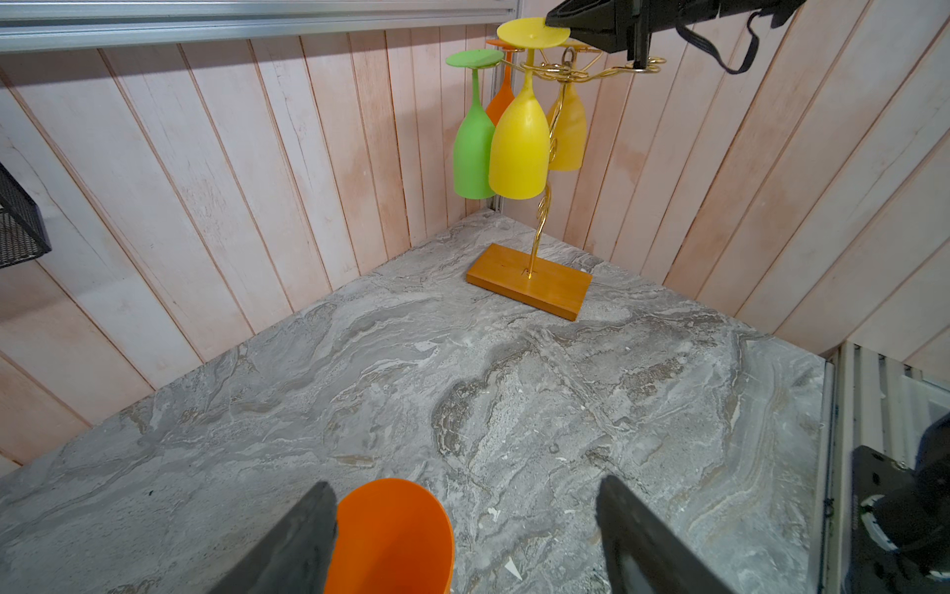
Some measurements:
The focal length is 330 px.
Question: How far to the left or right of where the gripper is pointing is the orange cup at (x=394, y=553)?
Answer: Left 0.051 m.

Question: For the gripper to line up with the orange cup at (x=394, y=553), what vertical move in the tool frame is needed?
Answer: Down 0.175 m.

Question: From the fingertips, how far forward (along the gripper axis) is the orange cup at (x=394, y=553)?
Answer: 0.083 m.

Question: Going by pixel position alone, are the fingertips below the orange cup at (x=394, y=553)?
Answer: No.

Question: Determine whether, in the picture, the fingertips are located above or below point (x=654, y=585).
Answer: Above.

